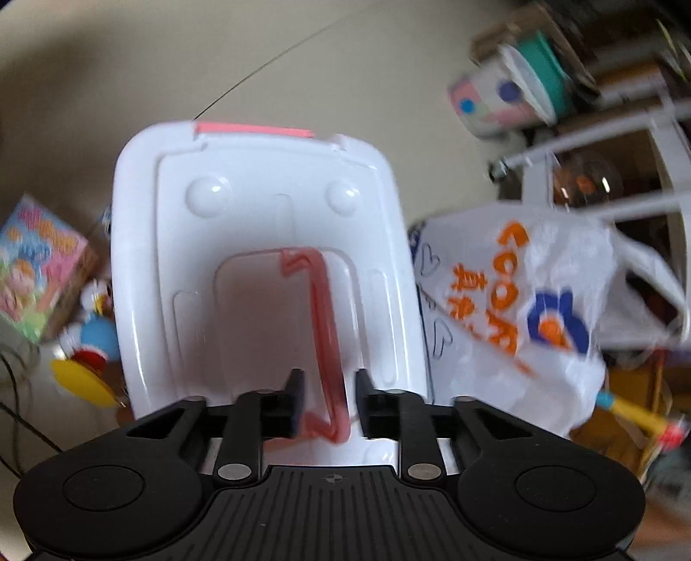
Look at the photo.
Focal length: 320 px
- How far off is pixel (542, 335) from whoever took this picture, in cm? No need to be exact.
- 27 cm
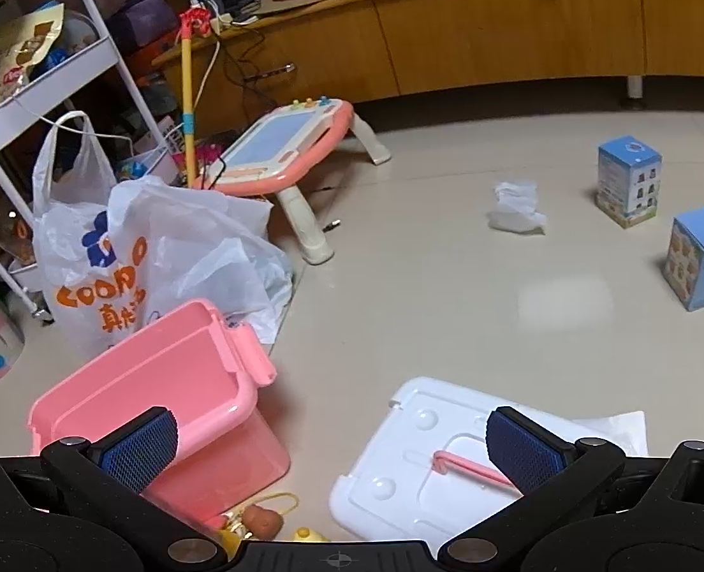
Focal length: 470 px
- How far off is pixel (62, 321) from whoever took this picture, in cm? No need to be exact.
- 63 cm
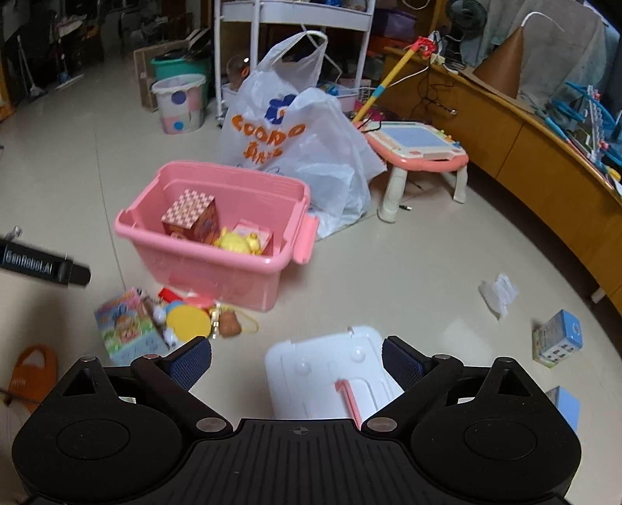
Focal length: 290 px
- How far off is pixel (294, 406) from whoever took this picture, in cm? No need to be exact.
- 37 cm
